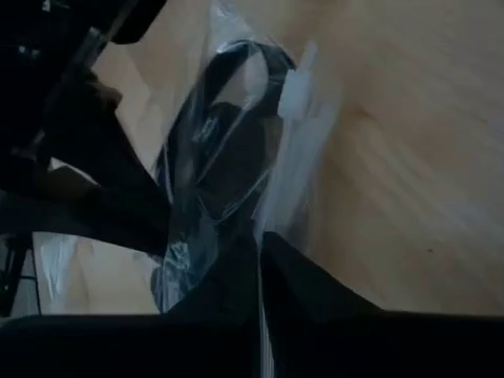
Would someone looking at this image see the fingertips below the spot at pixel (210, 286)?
No.
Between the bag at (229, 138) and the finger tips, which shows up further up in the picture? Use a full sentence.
The bag at (229, 138) is further up in the picture.
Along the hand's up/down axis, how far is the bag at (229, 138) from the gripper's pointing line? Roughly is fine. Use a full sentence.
From the hand camera's perspective, the bag at (229, 138) is offset from the gripper centerline by 0.02 m up.
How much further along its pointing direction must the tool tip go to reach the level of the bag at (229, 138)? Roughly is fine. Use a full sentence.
In the pointing direction, the distance still to close between the jaws and the bag at (229, 138) is 0.06 m.
